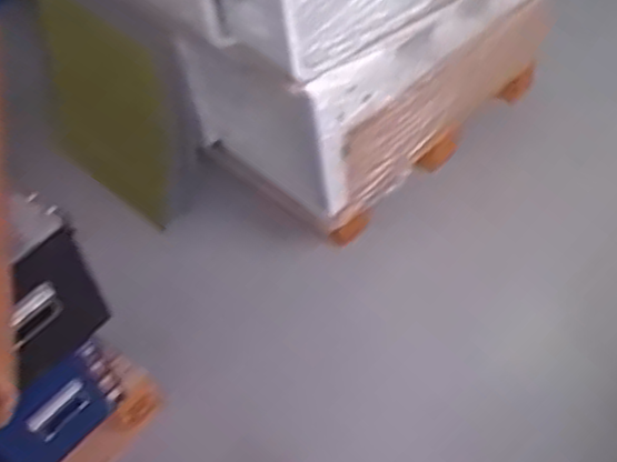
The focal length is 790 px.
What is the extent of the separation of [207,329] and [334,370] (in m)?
0.359

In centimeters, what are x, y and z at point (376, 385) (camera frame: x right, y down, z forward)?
(18.5, 42.3, 214.5)

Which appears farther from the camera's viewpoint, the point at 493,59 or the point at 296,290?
the point at 296,290

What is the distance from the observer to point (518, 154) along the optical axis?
6.918 ft

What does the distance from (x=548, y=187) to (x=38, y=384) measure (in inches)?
54.39

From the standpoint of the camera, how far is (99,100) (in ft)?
4.844

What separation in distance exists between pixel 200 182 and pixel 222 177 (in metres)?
0.055

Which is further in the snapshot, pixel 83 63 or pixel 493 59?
pixel 493 59

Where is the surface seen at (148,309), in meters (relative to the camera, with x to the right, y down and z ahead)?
(-0.407, 0.200, 2.049)

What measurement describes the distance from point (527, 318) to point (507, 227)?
0.828 ft

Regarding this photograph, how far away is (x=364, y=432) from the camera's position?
2126 mm

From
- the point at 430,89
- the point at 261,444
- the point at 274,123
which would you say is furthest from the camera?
the point at 261,444

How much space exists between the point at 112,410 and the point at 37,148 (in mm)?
494

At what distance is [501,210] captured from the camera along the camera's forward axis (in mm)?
2116

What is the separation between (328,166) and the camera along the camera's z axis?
1644 millimetres

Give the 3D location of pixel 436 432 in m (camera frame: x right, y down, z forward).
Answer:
(0.343, 0.543, 2.101)

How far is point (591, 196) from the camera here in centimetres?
207.7

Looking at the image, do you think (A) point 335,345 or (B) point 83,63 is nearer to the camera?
(B) point 83,63

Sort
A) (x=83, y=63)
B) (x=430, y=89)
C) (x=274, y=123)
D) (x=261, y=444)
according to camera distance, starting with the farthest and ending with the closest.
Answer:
1. (x=261, y=444)
2. (x=274, y=123)
3. (x=430, y=89)
4. (x=83, y=63)

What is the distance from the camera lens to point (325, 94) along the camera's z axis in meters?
1.533

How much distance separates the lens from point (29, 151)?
142.5cm

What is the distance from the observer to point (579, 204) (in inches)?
82.03

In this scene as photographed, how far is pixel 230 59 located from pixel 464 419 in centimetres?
112.6
